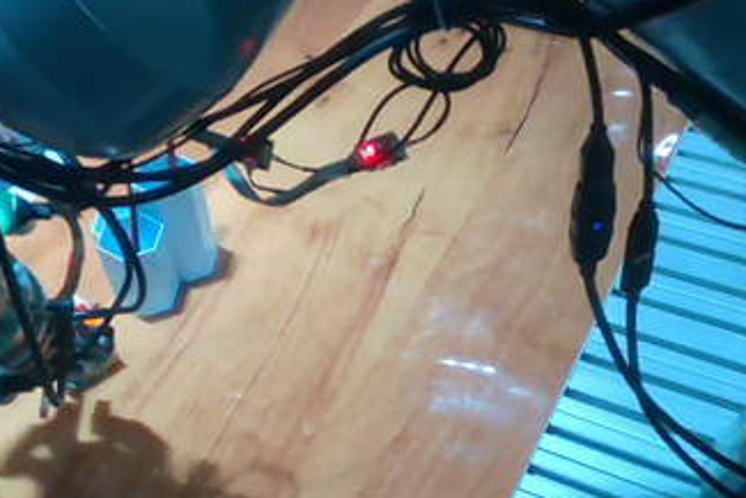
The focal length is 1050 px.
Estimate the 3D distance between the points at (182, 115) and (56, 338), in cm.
34.5
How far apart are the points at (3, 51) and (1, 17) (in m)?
0.014
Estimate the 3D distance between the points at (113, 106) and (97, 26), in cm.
4.0
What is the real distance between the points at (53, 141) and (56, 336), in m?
0.333
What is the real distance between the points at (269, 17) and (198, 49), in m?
0.040
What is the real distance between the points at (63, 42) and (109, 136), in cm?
5.0
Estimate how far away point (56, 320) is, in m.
0.774
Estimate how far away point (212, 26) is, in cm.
43.2
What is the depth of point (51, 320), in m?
0.763
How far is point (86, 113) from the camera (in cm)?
44.9
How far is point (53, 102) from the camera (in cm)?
44.2
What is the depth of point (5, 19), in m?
0.424
